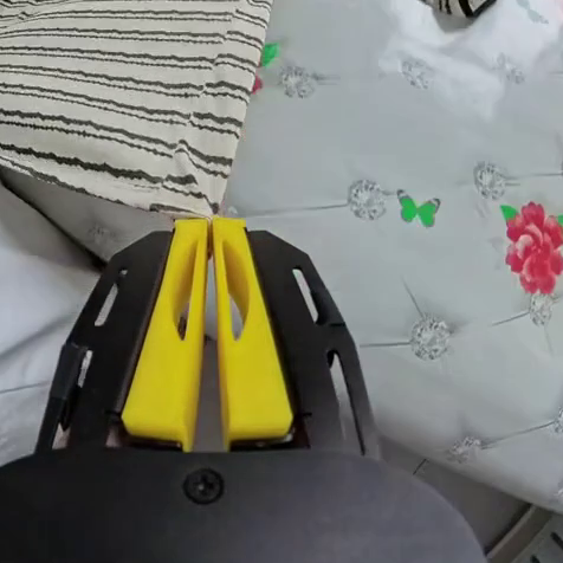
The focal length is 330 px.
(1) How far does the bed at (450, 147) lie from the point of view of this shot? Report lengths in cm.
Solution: 32.2
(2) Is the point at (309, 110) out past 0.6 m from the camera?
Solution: nope
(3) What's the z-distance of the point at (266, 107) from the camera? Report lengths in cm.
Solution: 31.8
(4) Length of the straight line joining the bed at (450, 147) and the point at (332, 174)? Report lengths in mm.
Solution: 136
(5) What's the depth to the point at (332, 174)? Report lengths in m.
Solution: 0.317
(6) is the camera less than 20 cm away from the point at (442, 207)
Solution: nope
